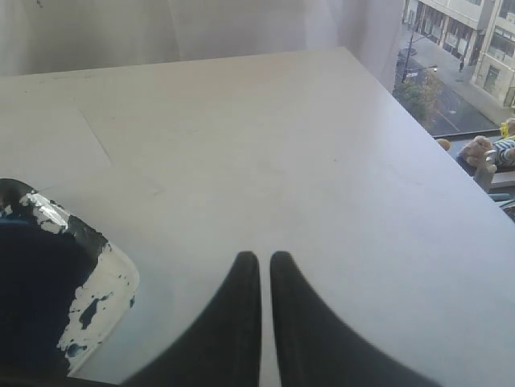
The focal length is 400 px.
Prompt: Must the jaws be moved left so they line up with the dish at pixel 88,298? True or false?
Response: true

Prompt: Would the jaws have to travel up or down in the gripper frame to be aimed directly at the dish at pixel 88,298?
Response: Down.

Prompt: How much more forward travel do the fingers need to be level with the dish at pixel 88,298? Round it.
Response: Approx. 6 inches.

